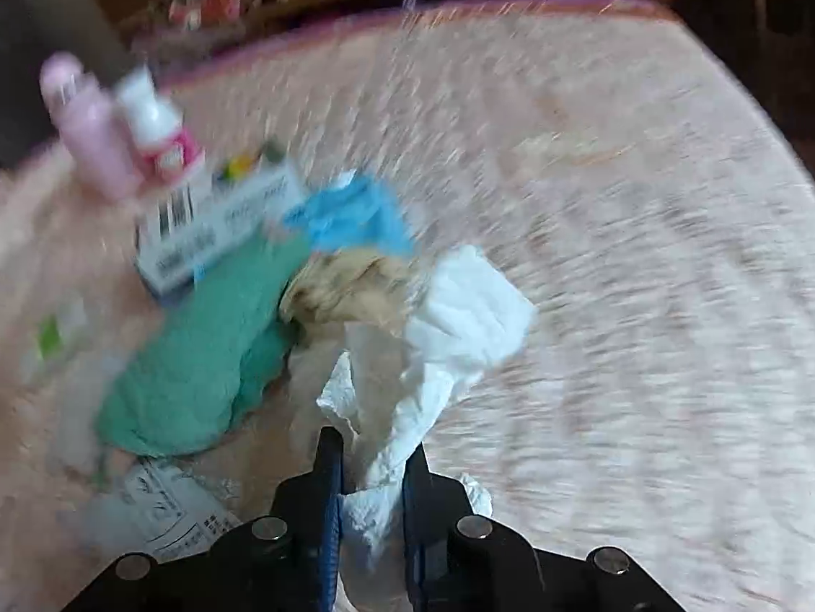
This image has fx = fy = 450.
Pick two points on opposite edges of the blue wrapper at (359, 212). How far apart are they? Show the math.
Physical span ≈ 5.7 cm
Endpoints: (295, 209), (401, 214)
Apparent span = √((401 − 295)² + (214 − 209)²) = 106 px
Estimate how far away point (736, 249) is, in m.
0.162
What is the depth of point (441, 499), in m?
0.090
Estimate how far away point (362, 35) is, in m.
0.481
